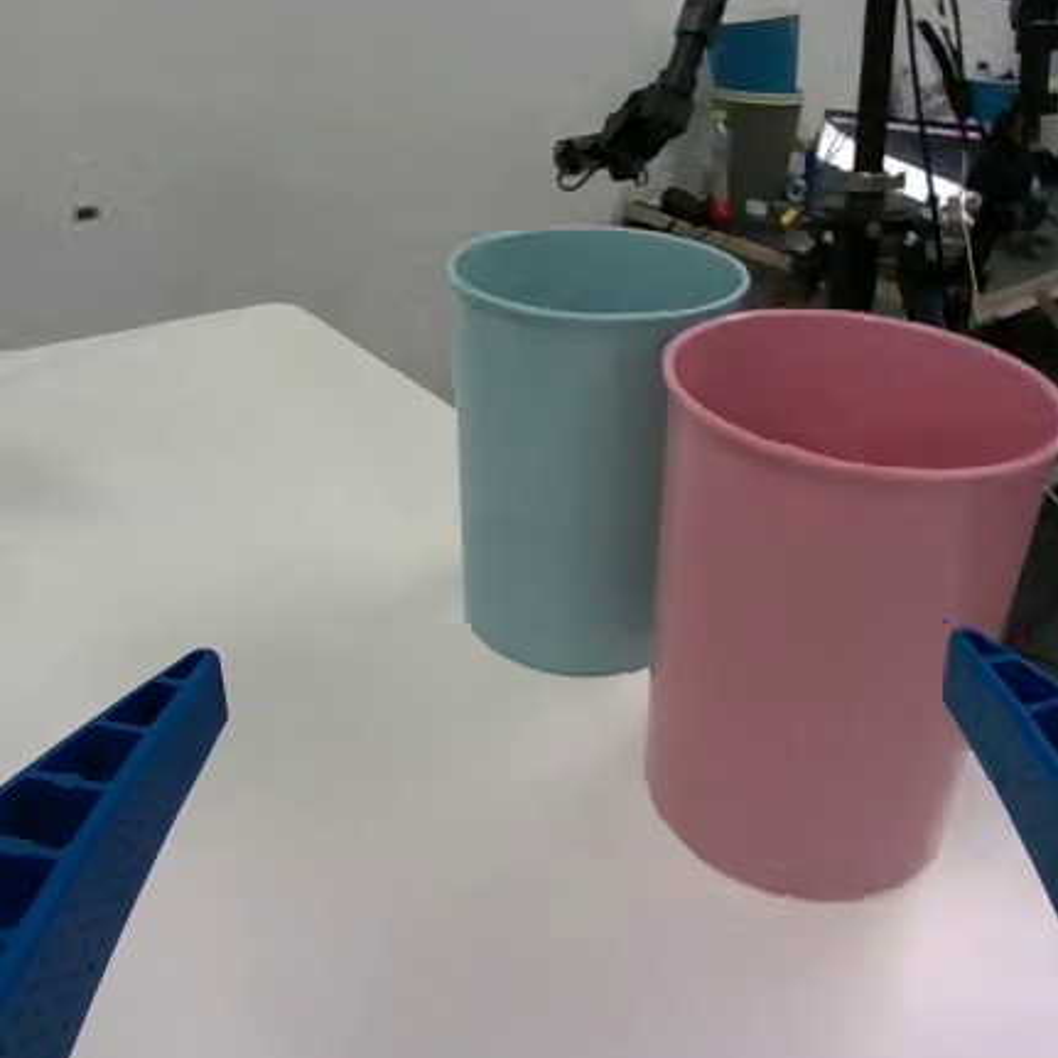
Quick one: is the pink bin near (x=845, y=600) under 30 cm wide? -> Yep
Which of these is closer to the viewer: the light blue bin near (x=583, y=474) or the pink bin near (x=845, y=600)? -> The pink bin, it seems.
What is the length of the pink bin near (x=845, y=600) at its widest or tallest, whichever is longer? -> That's around 26.5 cm.
